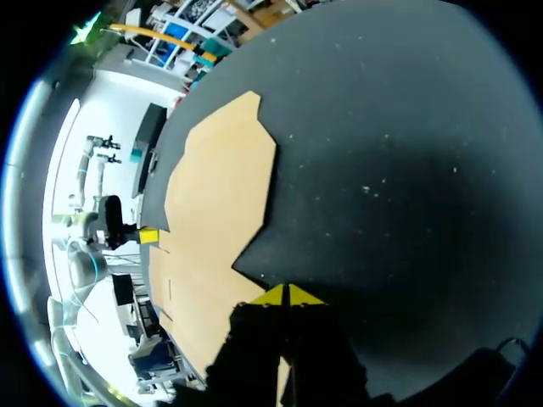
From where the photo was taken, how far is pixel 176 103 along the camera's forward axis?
2429mm

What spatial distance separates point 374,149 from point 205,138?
0.715 ft

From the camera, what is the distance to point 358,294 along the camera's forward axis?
0.267ft

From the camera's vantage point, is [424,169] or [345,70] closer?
[424,169]

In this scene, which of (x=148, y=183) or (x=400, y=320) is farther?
(x=148, y=183)

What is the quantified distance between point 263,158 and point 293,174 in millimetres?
33

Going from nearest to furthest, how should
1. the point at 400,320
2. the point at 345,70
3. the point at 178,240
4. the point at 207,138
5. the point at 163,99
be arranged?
the point at 400,320 < the point at 345,70 < the point at 207,138 < the point at 178,240 < the point at 163,99

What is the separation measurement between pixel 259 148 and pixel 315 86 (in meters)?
0.071

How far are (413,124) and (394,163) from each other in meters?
0.029

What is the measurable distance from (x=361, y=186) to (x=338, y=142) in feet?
0.103

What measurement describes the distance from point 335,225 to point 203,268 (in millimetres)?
153

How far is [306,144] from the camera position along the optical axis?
0.112 meters

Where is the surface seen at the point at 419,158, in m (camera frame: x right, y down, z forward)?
(0.070, -0.031, 0.068)

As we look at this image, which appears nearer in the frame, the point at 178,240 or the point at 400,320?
the point at 400,320

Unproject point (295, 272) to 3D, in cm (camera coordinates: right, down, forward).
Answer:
(0.7, 3.4, 10.7)

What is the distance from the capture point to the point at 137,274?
1.292m

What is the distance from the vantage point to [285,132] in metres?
0.125

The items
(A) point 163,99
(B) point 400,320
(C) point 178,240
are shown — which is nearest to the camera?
(B) point 400,320

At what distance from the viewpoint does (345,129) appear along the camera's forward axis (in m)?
0.096

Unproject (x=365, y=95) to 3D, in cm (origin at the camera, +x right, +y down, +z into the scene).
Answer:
(5.3, -8.1, 8.8)

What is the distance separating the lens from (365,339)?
0.241 feet

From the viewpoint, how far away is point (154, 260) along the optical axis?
0.286 metres

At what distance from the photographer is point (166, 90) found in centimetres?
206.2
